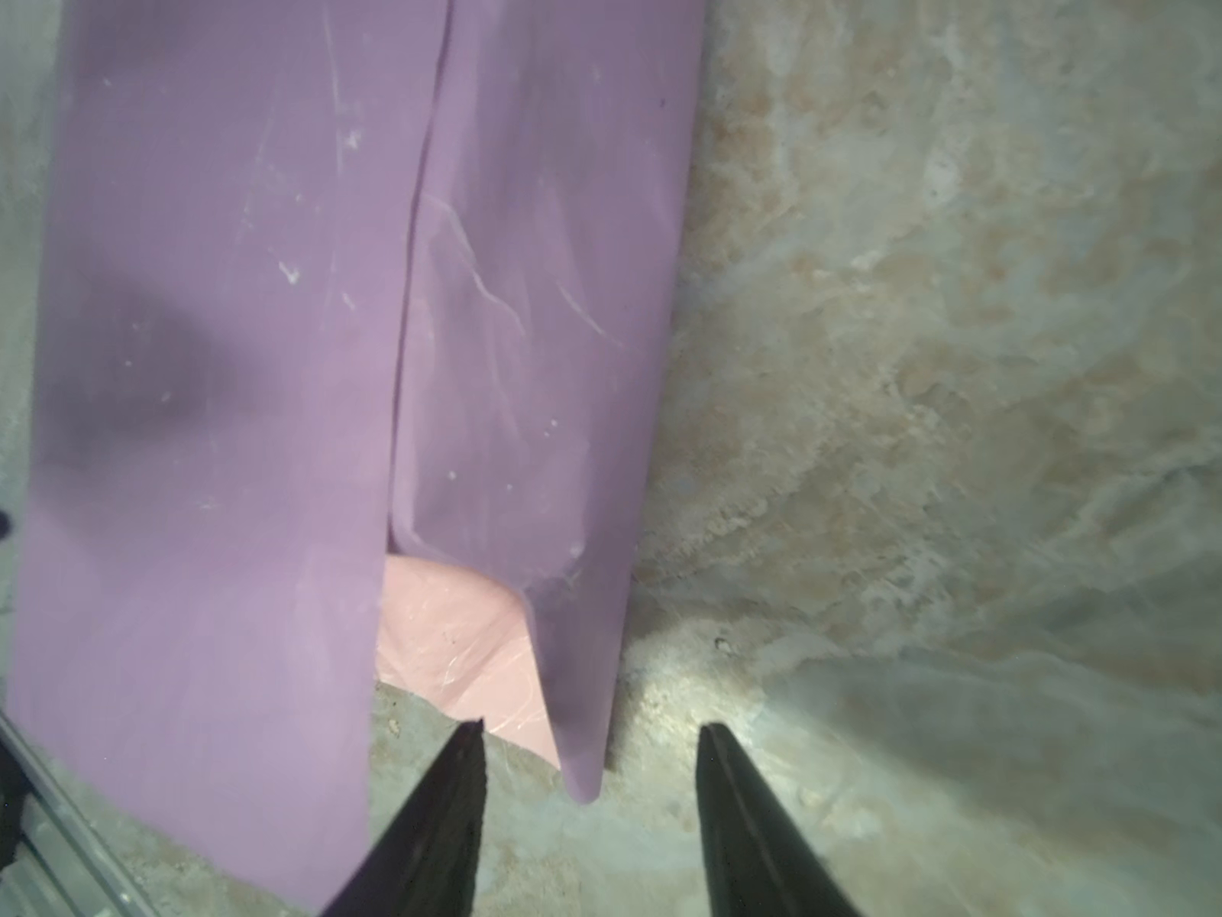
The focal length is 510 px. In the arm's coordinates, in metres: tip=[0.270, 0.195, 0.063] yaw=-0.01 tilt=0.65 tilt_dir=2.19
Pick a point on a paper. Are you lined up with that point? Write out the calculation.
Paper: at (295, 406)
Going straight down, the gripper lands at: (663, 662)
Gap right in the picture ≈ -0.040 m
Gap up in the picture ≈ 0.058 m
Picture right, in the arm's axes = (cos(yaw), sin(yaw)) = (cos(-0.01), sin(-0.01)) = (1.000, -0.010)
Picture up, in the arm's axes = (-sin(yaw), cos(yaw)) = (0.010, 1.000)
Move = gap right × picture right + gap up × picture up = -0.040 × (1.000, -0.010) + 0.058 × (0.010, 1.000) = (-0.039, 0.058) m
Goal = tip + move = (0.270, 0.195) + (-0.039, 0.058) = (0.231, 0.253) m
Distance to move = √((-0.039)² + 0.058²) = 0.070 m
Lined up (within 0.02 m)? 0.070 ≥ 0.02, so no
